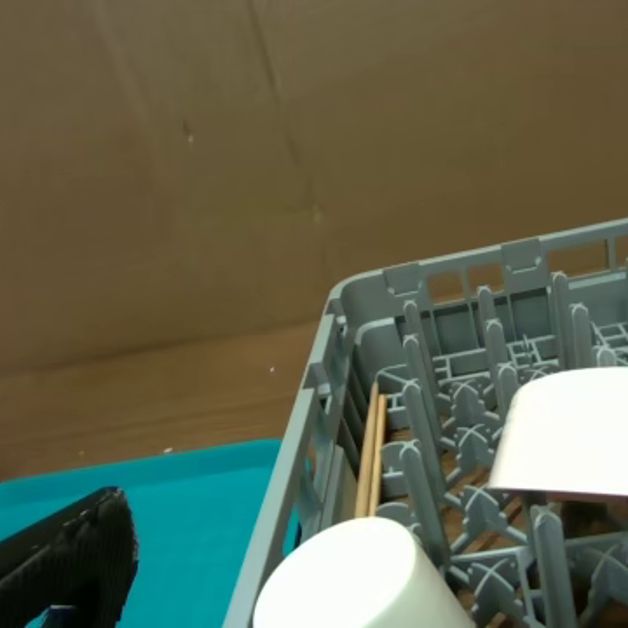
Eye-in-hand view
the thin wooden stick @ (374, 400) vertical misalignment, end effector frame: 16 centimeters down.
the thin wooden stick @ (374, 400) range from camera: 42 centimeters.
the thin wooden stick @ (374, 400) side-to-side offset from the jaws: 2 centimeters to the left.
